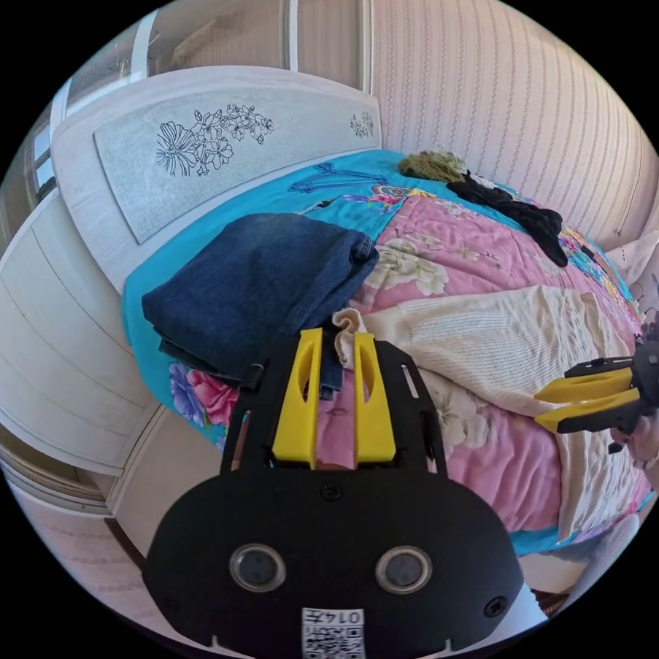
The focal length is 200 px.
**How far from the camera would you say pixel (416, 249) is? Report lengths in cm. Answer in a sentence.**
Pixel (416, 249) lies at roughly 35.3 centimeters from the camera.

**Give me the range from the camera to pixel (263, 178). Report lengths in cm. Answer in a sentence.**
Along the camera's viewing axis, pixel (263, 178) is 55.0 centimeters out.

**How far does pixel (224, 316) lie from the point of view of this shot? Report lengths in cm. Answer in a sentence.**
Pixel (224, 316) appears at a camera distance of 19.7 centimeters.

